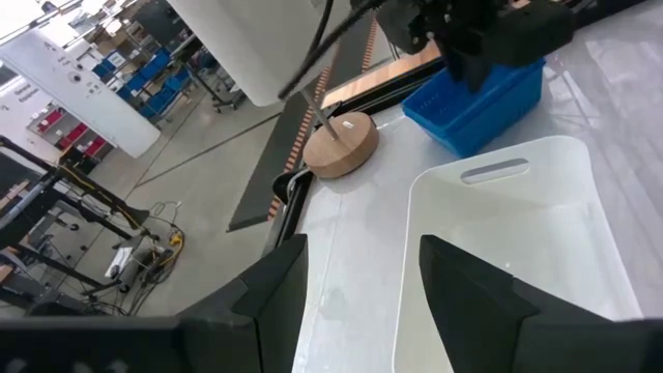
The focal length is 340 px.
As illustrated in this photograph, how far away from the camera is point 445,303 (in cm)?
8.7

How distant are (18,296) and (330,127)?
9.054 ft

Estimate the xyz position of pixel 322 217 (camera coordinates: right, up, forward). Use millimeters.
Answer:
(-19, -44, 538)

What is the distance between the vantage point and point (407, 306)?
255 mm

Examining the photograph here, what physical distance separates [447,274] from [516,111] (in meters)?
0.401

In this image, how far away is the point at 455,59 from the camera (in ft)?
1.151

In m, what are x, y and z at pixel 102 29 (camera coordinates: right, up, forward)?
(-3.028, 2.084, 4.320)

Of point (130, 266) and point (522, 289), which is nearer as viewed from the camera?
point (522, 289)

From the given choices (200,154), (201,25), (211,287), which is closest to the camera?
(201,25)

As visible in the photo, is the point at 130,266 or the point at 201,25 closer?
the point at 201,25

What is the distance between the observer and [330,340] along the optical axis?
1.261 feet

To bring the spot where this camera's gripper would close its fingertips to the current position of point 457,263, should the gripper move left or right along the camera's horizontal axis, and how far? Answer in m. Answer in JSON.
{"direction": "right", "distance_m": 0.020}

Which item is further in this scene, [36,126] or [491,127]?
[36,126]

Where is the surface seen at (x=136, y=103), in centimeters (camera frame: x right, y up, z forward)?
(-268.0, 116.8, 449.8)

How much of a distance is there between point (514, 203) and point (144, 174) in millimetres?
4866

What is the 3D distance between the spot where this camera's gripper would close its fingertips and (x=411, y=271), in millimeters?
180

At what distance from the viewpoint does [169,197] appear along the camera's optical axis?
3.592m

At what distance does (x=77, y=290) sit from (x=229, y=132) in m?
2.084

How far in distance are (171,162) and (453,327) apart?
4816 mm

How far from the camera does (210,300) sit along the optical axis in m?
0.063

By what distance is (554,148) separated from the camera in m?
0.295

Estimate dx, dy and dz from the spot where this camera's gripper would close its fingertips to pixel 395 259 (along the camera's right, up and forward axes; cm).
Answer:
(6.3, -6.5, 29.4)

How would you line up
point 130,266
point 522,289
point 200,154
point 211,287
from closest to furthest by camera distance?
1. point 522,289
2. point 211,287
3. point 130,266
4. point 200,154

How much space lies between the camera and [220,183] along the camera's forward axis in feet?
10.090

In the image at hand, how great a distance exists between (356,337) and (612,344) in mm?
357

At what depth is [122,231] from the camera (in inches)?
119.15

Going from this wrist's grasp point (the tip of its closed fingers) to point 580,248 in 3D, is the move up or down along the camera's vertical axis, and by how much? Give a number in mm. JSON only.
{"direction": "down", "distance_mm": 33}
